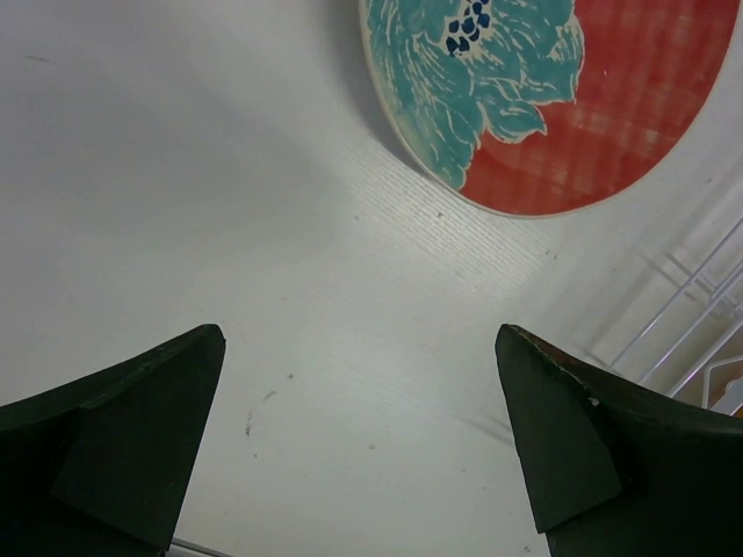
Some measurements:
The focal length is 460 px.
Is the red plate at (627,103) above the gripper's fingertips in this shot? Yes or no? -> Yes.
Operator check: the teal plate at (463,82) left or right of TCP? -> right
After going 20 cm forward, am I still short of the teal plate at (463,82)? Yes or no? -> No.
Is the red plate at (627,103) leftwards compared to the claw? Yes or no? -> No.
